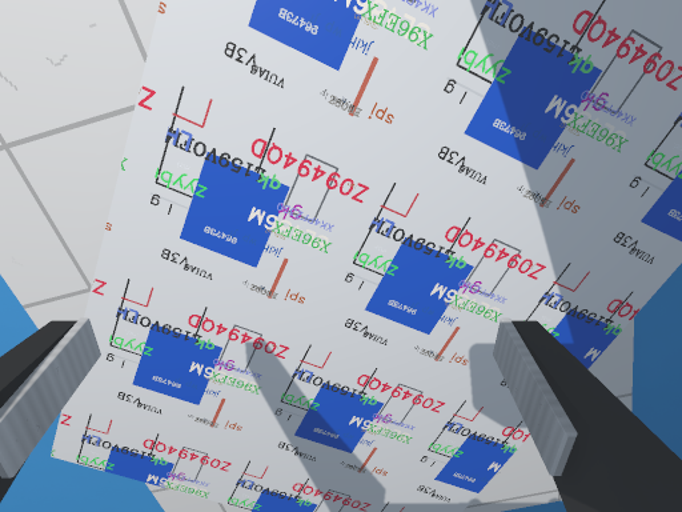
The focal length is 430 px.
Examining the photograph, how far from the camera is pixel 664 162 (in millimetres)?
153

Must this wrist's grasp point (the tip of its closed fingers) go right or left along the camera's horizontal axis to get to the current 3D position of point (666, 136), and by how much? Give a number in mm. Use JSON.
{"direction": "right", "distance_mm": 124}

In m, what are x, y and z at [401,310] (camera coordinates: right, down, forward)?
(0.025, 0.022, 0.178)

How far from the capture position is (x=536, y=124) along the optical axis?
147 mm

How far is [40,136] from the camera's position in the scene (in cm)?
14.7

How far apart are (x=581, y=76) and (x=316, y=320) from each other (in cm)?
13.0

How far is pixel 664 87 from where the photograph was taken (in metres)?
0.142

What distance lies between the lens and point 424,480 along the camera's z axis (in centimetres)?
22.3

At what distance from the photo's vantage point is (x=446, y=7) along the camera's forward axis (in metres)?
0.131

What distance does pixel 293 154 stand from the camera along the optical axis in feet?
0.492

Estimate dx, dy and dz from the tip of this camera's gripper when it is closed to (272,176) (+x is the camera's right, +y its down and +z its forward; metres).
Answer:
(-0.013, -0.048, 0.046)

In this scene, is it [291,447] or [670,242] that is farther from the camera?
[291,447]

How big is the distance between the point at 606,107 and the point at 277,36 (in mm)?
112

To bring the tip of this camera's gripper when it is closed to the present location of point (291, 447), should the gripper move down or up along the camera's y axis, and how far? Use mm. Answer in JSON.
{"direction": "down", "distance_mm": 74}

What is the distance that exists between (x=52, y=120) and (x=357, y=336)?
0.137m

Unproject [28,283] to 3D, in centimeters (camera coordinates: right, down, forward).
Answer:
(-12.4, 1.1, 17.1)

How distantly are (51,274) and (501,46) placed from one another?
0.603ft

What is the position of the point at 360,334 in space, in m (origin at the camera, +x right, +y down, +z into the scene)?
(0.008, 0.033, 0.183)

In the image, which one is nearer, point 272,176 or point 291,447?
point 272,176

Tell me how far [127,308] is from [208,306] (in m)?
0.033

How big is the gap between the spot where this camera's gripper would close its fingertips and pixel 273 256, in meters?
0.064

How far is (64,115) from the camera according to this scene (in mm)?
144

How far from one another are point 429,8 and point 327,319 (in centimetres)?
11.8

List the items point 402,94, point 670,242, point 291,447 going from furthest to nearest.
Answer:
point 291,447 > point 670,242 > point 402,94

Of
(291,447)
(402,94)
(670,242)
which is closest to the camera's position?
(402,94)

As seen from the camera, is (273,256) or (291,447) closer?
(273,256)

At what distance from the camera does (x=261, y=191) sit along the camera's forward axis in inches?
6.12
